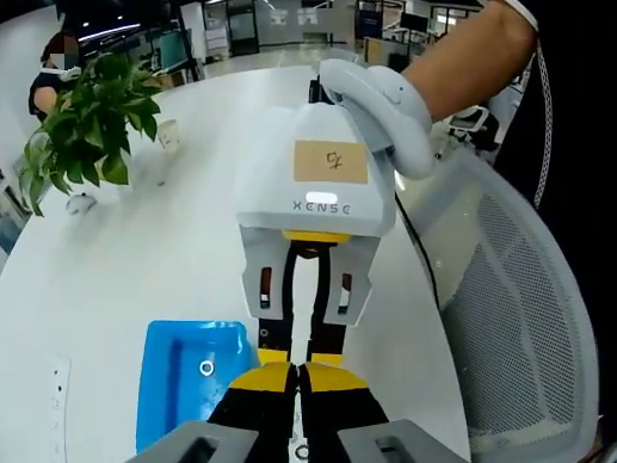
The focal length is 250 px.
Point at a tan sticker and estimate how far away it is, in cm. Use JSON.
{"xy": [321, 161], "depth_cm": 8.7}
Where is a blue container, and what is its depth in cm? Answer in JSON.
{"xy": [176, 394], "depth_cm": 24.4}
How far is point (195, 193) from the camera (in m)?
0.481
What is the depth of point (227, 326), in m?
0.252
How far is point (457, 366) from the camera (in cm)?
28.8
